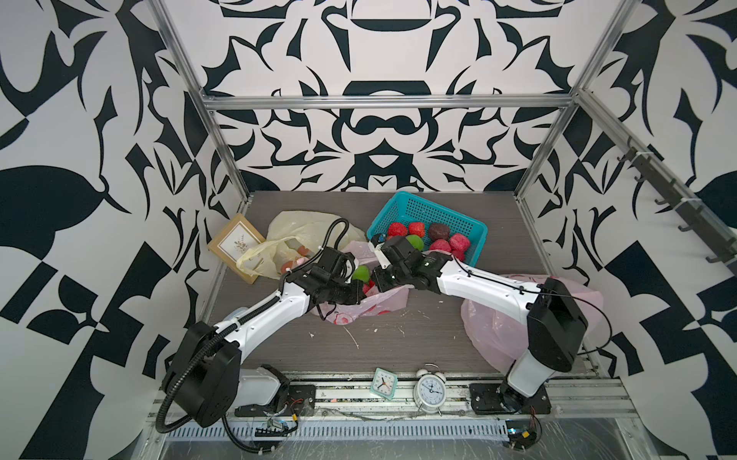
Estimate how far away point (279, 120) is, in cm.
101.3
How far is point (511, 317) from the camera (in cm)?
51.2
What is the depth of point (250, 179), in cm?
121.7
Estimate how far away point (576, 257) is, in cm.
94.4
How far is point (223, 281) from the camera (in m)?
1.01
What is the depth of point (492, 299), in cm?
51.5
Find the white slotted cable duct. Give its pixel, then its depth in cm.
(250, 432), 71.4 cm
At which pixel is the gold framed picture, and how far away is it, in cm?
(239, 236), 93.0 cm
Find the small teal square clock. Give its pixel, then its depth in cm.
(384, 382), 76.5 cm
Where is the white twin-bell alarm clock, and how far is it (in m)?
(429, 390), 0.733 m
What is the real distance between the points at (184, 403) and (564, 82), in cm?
123.1
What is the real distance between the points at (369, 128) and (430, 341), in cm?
73.7
